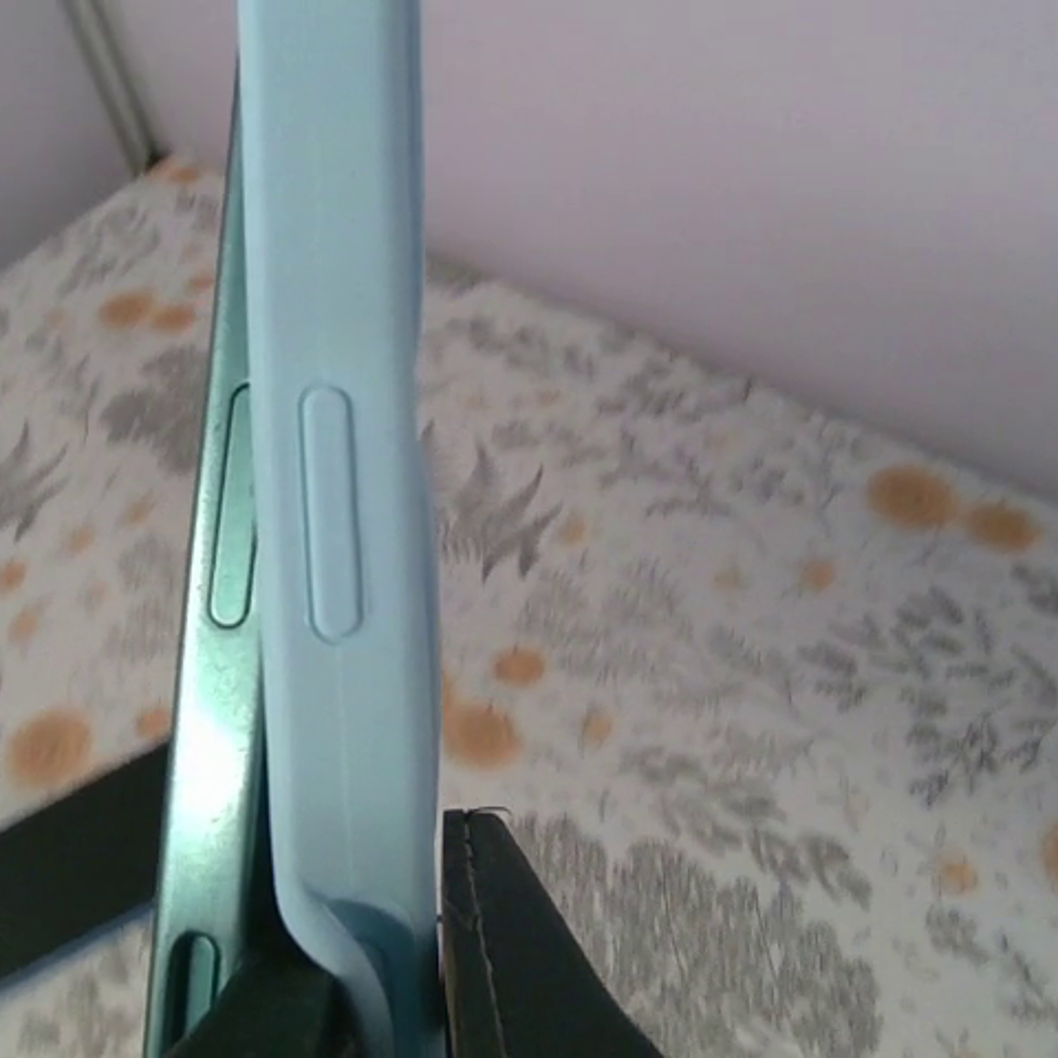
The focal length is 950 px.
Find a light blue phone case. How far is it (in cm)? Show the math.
Location: (329, 49)
Edges: (258, 531), (432, 525)
Span in pixels = √((432 − 258)² + (531 − 525)²) = 174 px
Actual span ≈ 1.2 cm
Depth = focal length × actual span ÷ span in pixels = 950 × 1.2 ÷ 174 = 6.6 cm
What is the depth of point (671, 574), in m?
0.456
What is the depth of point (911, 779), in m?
0.380
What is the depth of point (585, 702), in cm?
42.3
